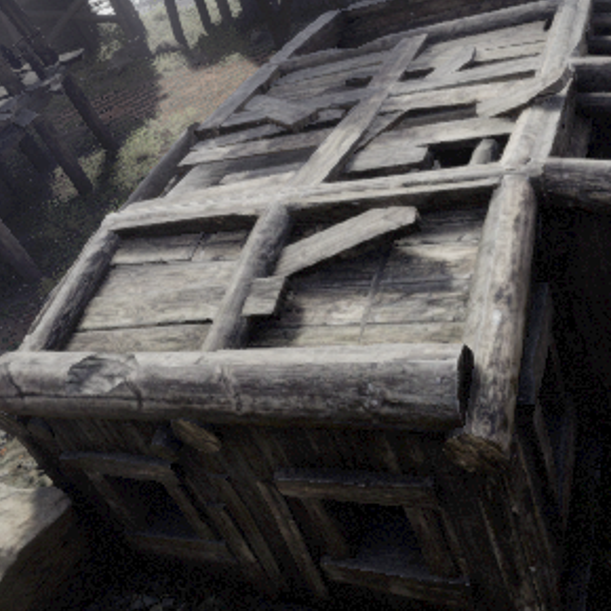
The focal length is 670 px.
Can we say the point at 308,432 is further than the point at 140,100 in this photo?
No

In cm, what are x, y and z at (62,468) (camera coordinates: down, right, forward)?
(161, -235, 676)

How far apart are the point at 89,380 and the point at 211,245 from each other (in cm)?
187

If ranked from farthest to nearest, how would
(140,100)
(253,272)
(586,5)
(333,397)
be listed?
(140,100), (586,5), (253,272), (333,397)

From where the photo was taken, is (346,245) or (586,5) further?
(586,5)

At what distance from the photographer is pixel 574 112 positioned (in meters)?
6.68

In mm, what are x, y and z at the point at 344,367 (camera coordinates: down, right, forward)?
(417, 271, 4421)

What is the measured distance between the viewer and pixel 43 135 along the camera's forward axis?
17.6 meters

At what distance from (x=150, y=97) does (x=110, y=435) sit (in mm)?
20630

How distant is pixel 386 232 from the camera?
5.47 meters

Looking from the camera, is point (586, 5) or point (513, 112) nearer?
point (513, 112)

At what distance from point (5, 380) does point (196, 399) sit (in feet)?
7.06

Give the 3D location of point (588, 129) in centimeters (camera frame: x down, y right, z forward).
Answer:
(-183, 297, 687)

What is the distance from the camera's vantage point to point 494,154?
631 centimetres

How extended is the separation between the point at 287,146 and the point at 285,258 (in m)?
2.43

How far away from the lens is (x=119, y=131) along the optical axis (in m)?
22.1

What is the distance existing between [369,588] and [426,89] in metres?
5.38

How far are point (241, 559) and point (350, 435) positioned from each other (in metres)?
2.45

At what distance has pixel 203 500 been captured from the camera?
241 inches

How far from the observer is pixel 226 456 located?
5469 mm

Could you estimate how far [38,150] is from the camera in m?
21.1

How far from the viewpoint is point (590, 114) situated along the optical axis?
22.2 ft

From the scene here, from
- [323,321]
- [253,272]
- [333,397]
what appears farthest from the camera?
[253,272]
